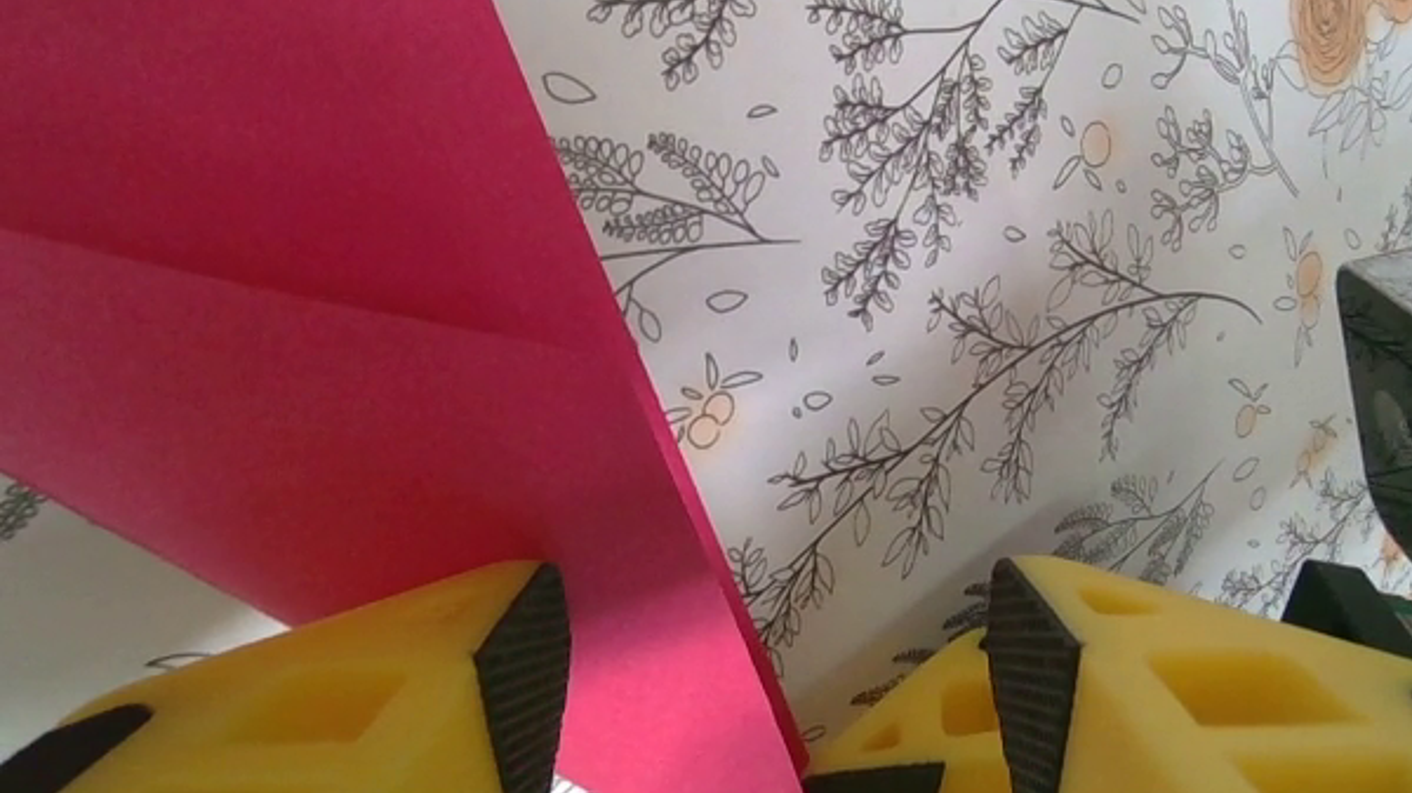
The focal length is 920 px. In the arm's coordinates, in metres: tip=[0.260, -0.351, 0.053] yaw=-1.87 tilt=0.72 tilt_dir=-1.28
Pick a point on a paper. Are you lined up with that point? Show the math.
Paper: pixel (321, 356)
Spot straight below the gripper: (679, 539)
Error right in the image ≈ -0.037 m
Error up in the image ≈ 0.026 m
Image right, in the arm's axes = (cos(yaw), sin(yaw)) = (cos(-1.87), sin(-1.87)) = (-0.295, -0.956)
Image up, in the arm's axes = (-sin(yaw), cos(yaw)) = (0.956, -0.295)
Move = error right × image right + error up × image up = -0.037 × (-0.295, -0.956) + 0.026 × (0.956, -0.295) = (0.036, 0.028) m
Goal = tip + move = (0.260, -0.351) + (0.036, 0.028) = (0.296, -0.323) m
Length of the move = √(0.036² + 0.028²) = 0.046 m
Lined up (within 0.02 m)? 0.046 ≥ 0.02, so no
